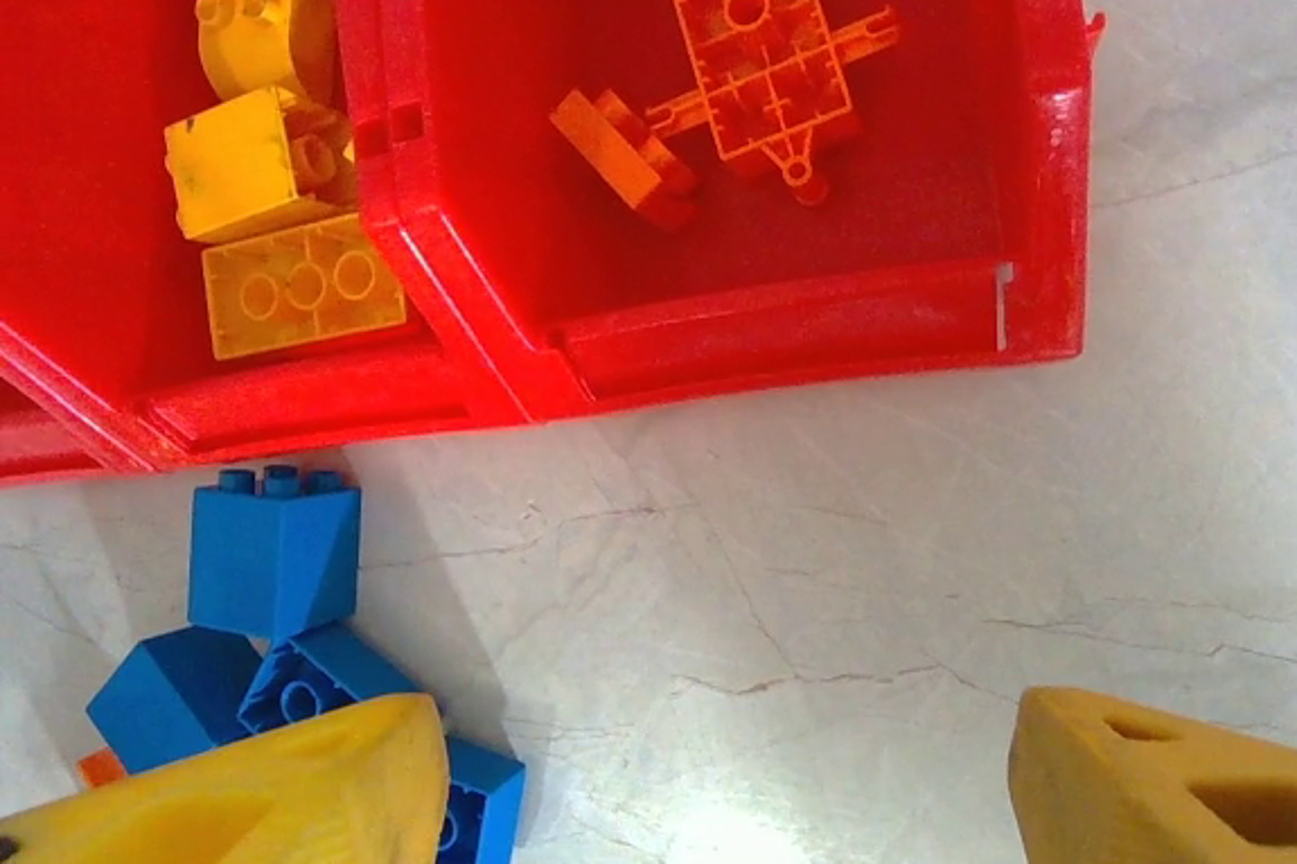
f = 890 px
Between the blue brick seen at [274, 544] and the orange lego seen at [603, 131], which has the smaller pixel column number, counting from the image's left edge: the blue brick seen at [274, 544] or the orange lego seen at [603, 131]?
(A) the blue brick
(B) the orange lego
(A)
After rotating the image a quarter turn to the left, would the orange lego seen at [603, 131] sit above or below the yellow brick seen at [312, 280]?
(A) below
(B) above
(B)
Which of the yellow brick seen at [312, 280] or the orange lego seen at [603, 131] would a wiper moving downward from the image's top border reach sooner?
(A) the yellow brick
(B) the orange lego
(B)
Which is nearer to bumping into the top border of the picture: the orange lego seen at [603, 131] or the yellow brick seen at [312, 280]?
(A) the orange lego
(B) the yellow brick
(A)
